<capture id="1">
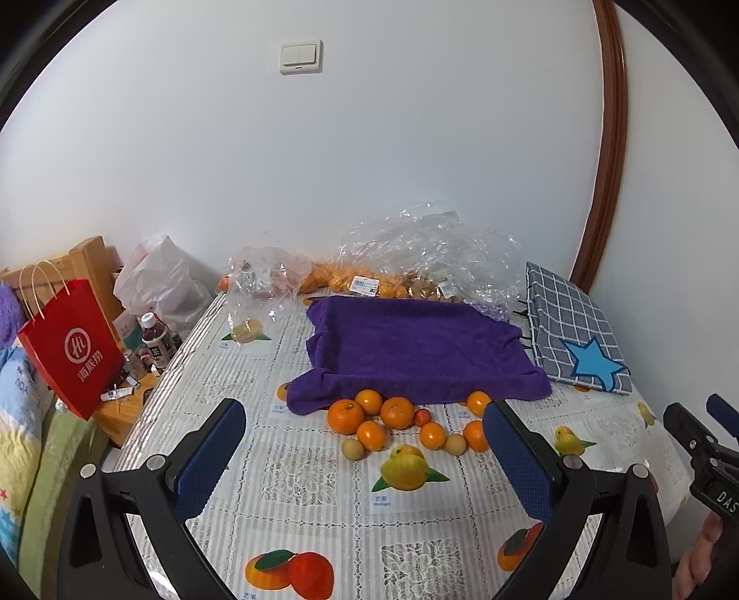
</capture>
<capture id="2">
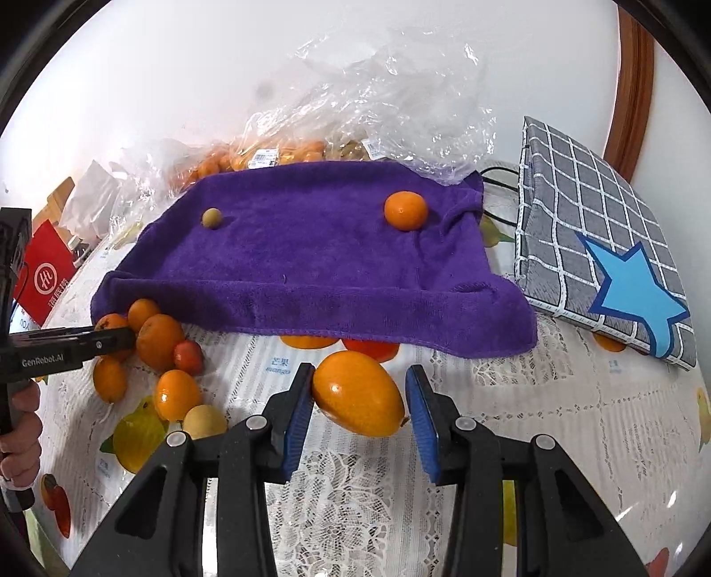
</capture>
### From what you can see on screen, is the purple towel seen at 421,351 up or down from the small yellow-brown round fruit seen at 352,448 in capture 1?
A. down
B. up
B. up

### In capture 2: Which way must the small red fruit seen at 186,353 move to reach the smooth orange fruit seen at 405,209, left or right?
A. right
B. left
A. right

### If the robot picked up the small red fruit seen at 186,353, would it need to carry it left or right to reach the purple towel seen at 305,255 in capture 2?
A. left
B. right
B. right

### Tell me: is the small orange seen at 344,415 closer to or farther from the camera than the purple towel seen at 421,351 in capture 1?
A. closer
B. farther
A. closer

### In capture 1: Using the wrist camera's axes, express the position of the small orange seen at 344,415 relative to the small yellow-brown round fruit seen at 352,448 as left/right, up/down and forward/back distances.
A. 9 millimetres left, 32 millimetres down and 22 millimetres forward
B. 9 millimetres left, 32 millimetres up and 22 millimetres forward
B. 9 millimetres left, 32 millimetres up and 22 millimetres forward

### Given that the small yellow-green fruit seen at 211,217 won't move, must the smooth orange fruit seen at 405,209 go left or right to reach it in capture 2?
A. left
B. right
A. left

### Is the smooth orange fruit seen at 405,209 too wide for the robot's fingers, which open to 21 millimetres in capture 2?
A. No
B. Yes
B. Yes

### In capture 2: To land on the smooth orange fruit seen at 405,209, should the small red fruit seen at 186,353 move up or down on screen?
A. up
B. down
A. up

